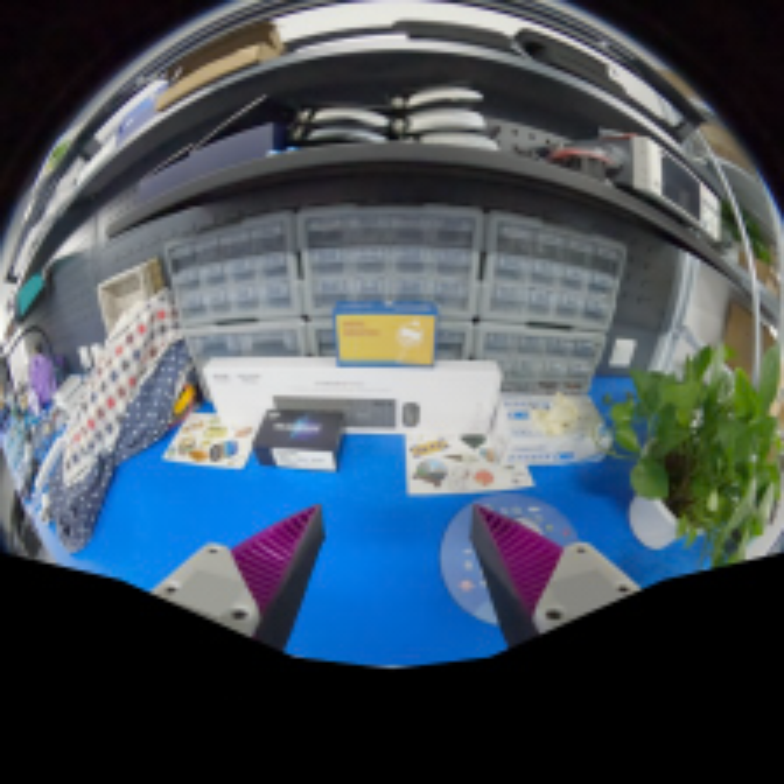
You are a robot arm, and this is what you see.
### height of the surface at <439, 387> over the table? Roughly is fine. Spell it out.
One hundred six millimetres

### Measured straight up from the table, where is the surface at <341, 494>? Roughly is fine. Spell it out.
Zero millimetres

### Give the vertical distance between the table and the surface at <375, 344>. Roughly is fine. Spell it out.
One hundred eighty millimetres

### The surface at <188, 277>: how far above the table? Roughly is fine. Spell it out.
Three hundred millimetres

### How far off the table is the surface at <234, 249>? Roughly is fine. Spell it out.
Three hundred thirty-three millimetres

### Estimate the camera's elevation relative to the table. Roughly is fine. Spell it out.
Three hundred eighty-eight millimetres

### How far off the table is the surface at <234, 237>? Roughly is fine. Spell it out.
Three hundred fifty-five millimetres

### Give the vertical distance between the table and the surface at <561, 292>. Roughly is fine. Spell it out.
Two hundred sixty millimetres

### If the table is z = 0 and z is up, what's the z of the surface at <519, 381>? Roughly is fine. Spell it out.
Seventy-five millimetres

